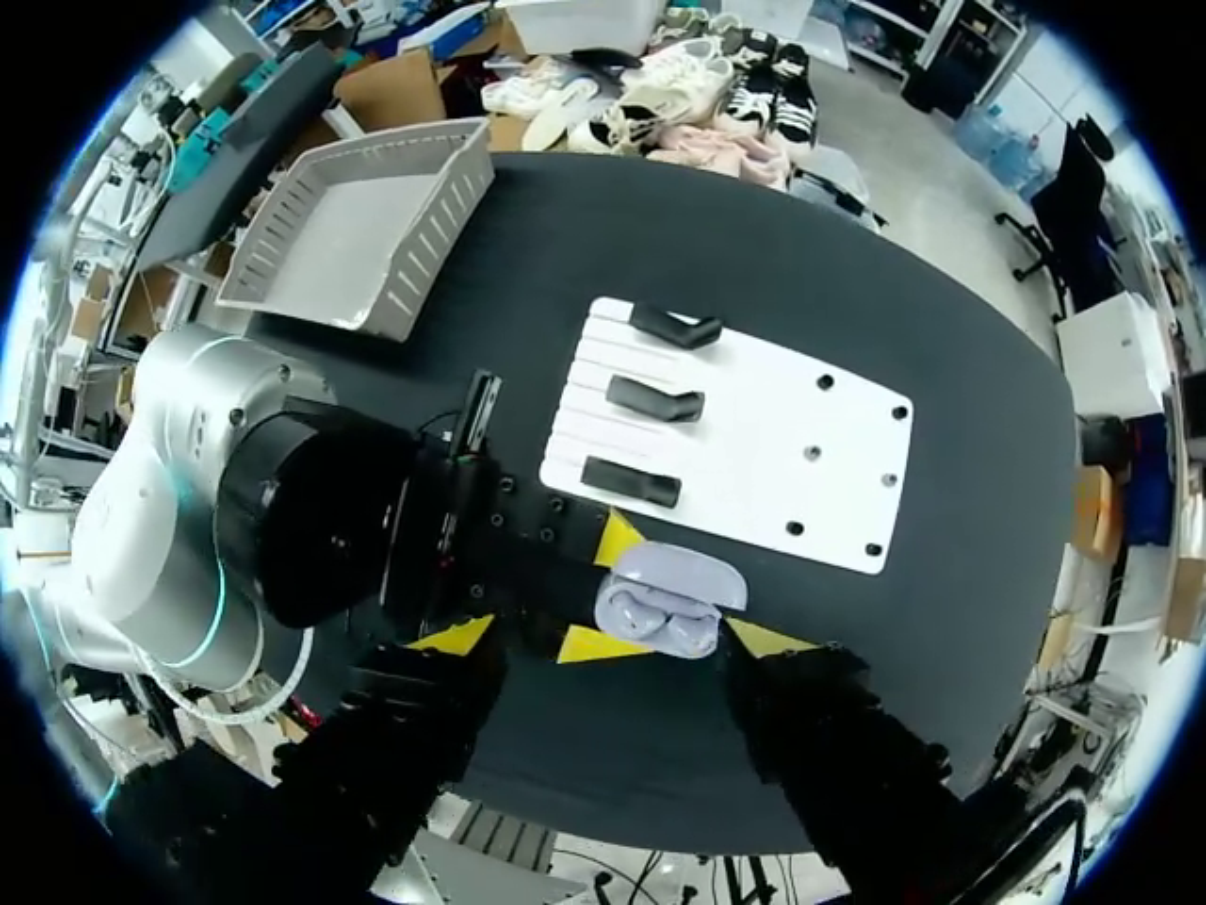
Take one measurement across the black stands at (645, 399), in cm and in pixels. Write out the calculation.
Physical size: about 6.6 cm
Edges: (608, 391), (700, 411)
Apparent size = sqrt((700 - 608)^2 + (411 - 391)^2) = 94 px
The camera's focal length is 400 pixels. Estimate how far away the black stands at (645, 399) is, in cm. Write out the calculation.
Depth = focal length * physical size / apparent size = 400 * 6.6 / 94 = 28.1 cm
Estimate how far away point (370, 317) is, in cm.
25.7
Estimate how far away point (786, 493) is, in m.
0.29
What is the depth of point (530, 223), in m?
0.33
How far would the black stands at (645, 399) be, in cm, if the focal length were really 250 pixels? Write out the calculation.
Depth = focal length * physical size / apparent size = 250 * 6.6 / 94 = 17.6 cm
